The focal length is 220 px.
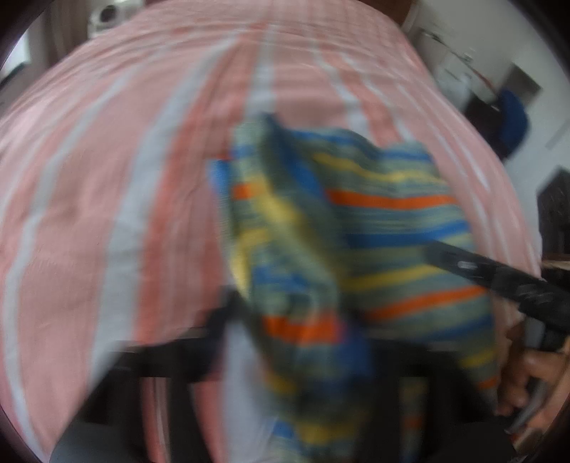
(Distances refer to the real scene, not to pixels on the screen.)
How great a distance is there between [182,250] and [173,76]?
0.201 meters

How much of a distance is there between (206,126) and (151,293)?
113 mm

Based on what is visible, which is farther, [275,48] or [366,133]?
[275,48]

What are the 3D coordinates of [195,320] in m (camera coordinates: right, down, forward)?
(-0.036, 0.034, 0.081)

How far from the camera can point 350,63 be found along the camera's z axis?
0.963 feet

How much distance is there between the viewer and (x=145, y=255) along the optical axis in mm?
88

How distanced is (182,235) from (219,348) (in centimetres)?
5.4

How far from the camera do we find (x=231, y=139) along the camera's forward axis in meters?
0.131

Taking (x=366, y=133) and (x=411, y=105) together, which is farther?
(x=411, y=105)

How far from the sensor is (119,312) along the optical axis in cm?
7.4

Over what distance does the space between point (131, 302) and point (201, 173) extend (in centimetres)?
7.7

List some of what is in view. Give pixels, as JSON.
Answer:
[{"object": "striped knit garment", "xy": [356, 232]}]

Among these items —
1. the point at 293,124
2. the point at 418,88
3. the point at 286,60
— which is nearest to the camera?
the point at 293,124

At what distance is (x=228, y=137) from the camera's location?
0.433 feet

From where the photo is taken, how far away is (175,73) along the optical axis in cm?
16.9

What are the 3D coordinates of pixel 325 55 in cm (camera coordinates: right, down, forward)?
(7.7, -31.9, 28.7)

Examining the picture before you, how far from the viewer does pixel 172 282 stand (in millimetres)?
86

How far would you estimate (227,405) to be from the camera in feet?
0.220
